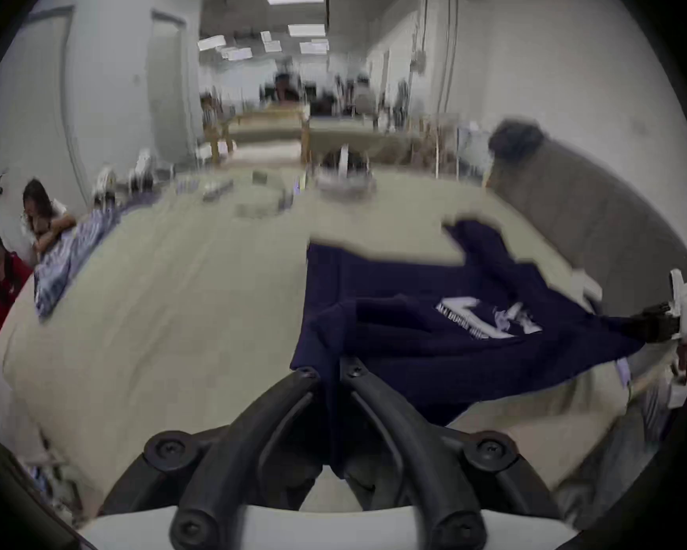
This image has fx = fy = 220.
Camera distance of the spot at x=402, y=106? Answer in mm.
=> 3099 mm
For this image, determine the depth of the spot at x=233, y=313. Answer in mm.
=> 324 mm
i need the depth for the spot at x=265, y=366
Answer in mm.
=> 272 mm
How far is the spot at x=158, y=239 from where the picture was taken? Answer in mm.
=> 435 mm
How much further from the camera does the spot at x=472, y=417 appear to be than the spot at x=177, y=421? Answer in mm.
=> 47 mm
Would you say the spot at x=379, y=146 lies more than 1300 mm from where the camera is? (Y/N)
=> Y
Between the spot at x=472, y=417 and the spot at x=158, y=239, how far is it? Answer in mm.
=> 732 mm
